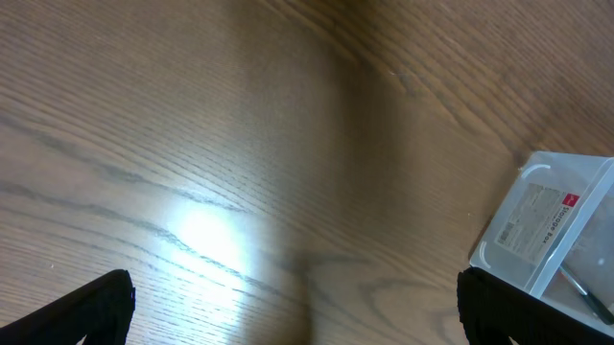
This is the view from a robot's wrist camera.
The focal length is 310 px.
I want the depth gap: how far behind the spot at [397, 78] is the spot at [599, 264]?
11.9 centimeters
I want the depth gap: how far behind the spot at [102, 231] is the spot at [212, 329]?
4.5 centimeters
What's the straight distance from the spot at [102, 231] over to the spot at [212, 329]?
15.5 centimeters
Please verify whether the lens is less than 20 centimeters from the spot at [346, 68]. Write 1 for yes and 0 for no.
0
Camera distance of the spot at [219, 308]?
33.7 centimeters
